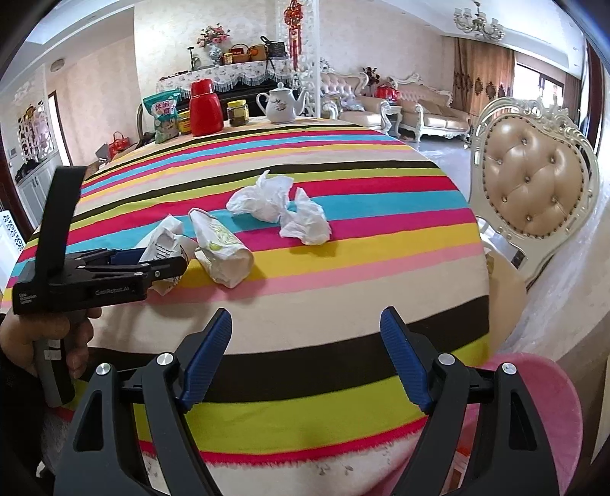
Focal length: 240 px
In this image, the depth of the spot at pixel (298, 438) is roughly 129 mm.
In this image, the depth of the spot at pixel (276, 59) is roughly 2063 mm.
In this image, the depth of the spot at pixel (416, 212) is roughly 338 mm.
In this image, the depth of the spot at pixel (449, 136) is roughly 3469 mm.
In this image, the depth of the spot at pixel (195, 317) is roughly 209 mm.
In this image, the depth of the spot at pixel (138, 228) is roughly 333 mm.
